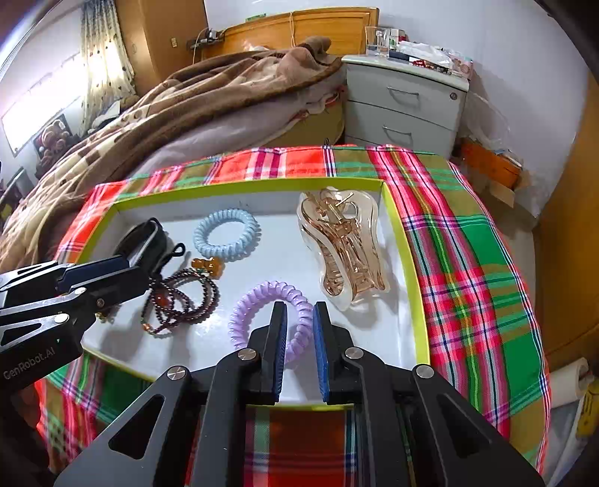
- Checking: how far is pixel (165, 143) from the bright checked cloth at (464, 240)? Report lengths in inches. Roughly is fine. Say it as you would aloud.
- Twenty-one inches
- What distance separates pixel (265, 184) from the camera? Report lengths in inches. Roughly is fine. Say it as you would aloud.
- Seven inches
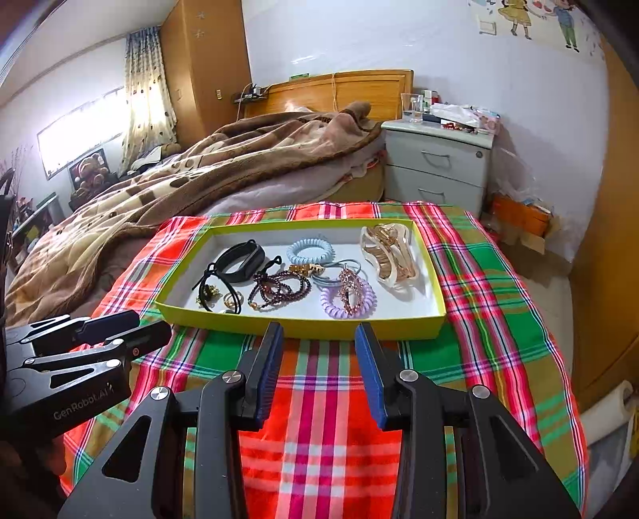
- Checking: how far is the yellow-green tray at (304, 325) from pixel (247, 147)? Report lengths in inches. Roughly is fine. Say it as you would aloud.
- Forty inches
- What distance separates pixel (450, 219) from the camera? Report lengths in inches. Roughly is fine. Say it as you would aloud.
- Thirteen inches
